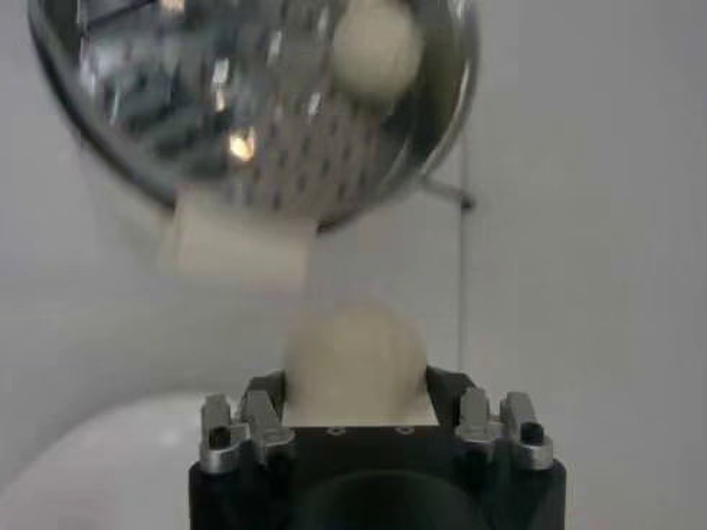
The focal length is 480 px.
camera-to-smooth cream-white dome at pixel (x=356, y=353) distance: 23 centimetres
